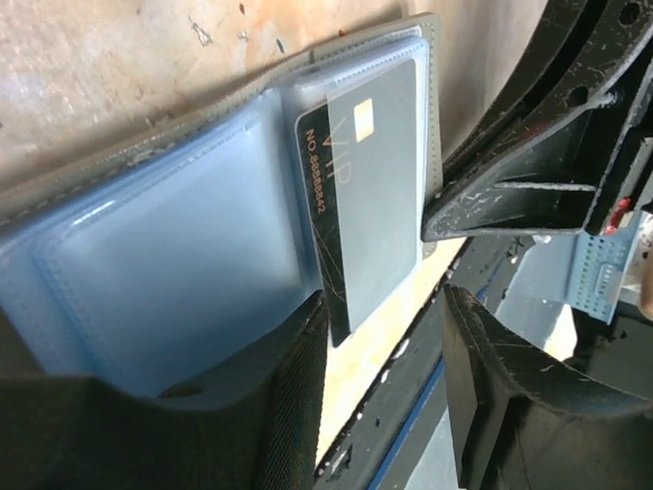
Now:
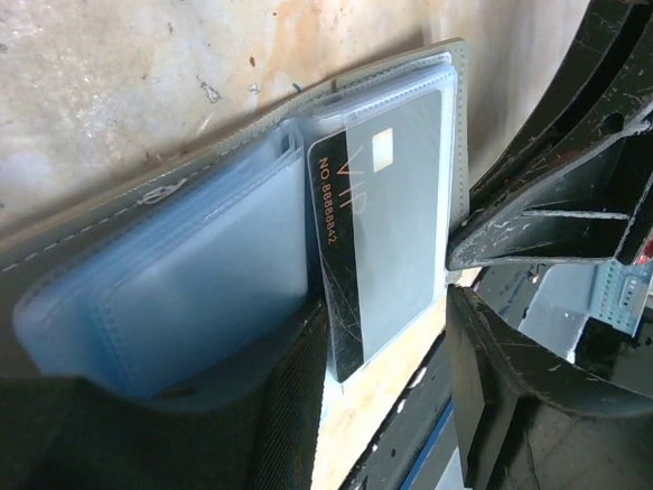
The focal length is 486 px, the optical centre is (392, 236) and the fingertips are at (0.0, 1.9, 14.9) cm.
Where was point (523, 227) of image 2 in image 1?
[495, 199]
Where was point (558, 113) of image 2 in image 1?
[526, 88]
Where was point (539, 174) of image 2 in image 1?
[509, 146]
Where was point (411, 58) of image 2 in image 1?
[384, 31]
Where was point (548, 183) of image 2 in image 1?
[517, 155]
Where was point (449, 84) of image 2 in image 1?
[422, 55]
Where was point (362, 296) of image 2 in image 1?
[347, 265]
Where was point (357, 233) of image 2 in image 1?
[342, 203]
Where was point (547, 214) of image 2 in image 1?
[517, 186]
